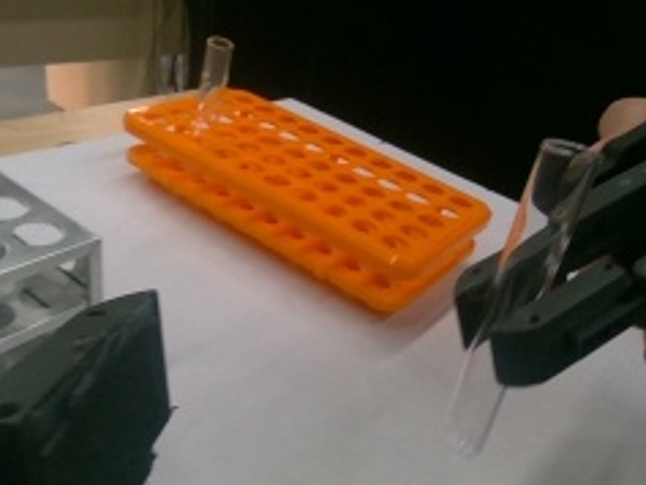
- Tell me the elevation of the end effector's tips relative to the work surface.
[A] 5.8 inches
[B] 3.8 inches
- A
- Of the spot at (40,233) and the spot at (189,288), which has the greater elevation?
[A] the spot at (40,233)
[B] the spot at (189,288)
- A
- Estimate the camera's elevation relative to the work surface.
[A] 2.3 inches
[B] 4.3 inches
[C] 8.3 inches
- C
